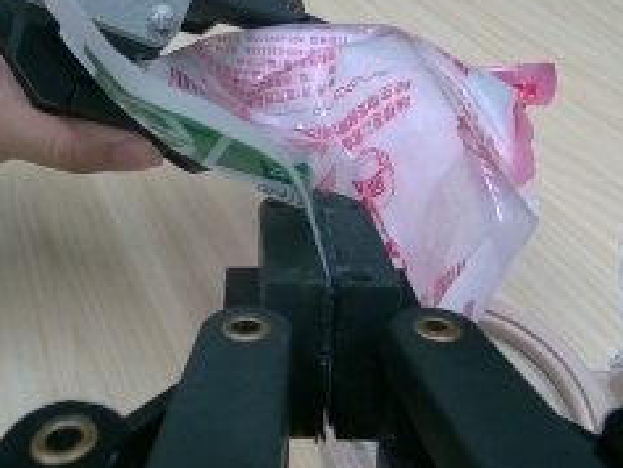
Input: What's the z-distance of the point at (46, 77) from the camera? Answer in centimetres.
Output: 16 cm.
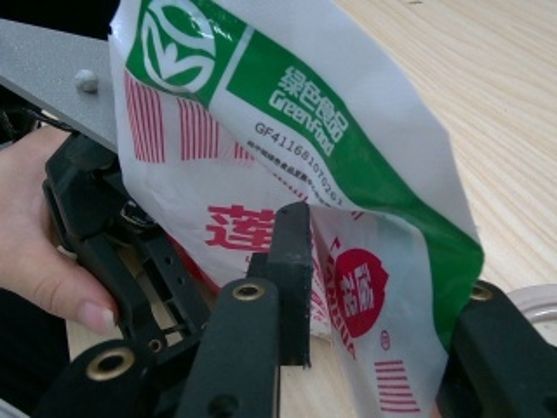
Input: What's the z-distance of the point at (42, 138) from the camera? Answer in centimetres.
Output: 18 cm.
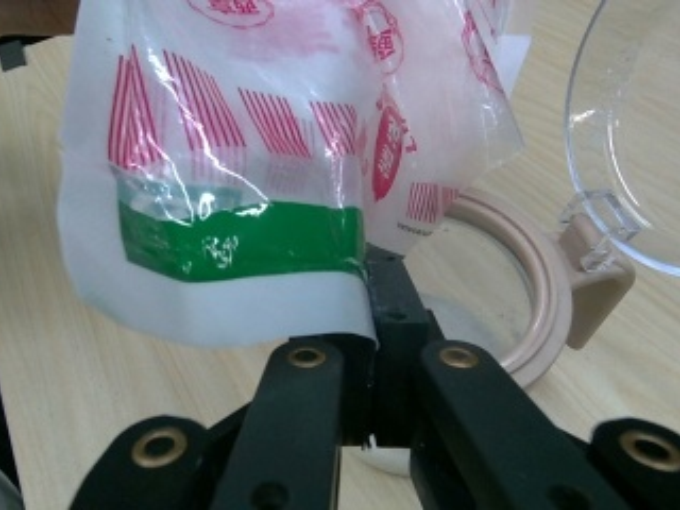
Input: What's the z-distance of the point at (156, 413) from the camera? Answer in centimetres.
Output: 21 cm.
